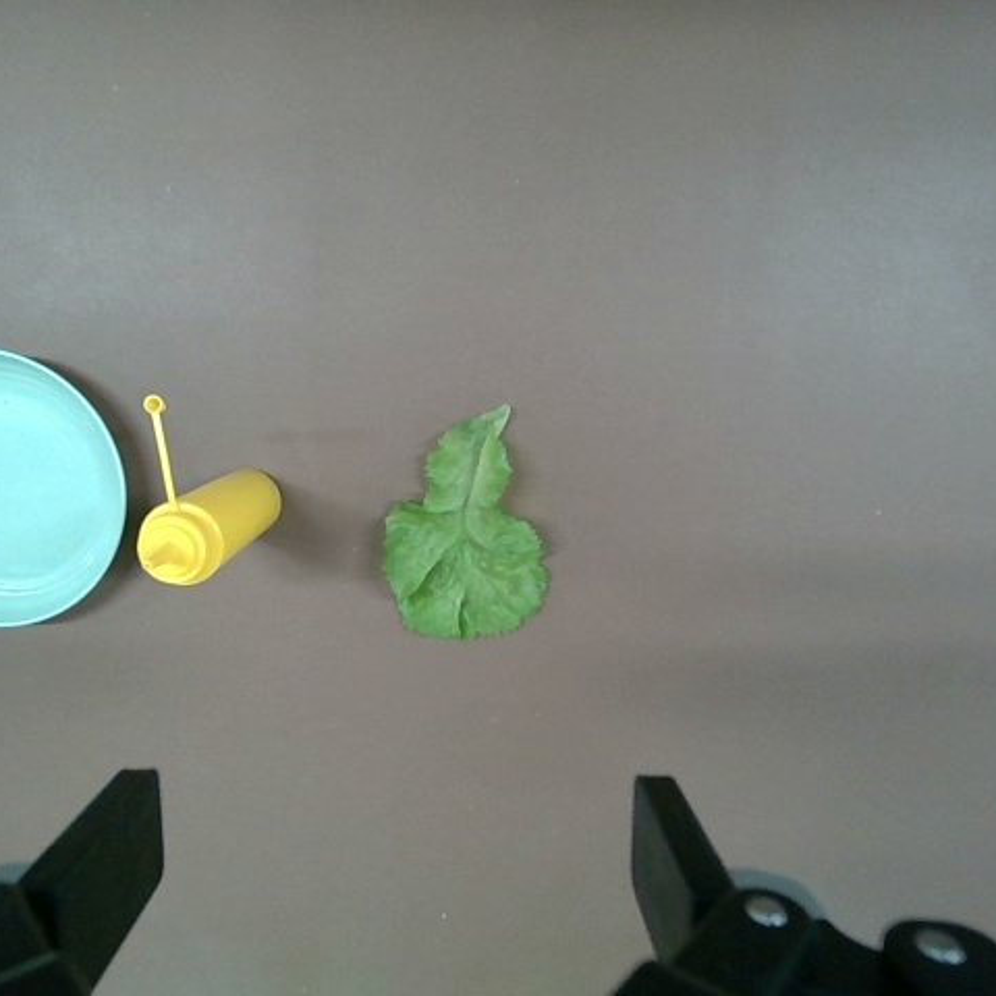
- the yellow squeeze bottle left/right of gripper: Left.
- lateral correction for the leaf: Right.
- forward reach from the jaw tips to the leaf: 40.9 cm.
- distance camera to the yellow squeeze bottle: 43.2 cm.
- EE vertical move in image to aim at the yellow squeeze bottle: Up.
